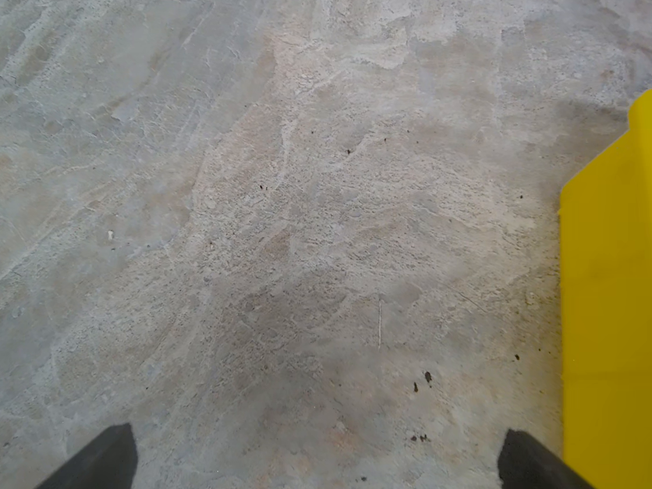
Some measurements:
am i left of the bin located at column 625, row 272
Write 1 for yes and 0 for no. 1
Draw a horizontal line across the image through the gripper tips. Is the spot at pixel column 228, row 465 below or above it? Below.
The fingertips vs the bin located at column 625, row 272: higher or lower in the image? Lower.
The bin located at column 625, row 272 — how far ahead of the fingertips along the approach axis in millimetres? About 74mm.
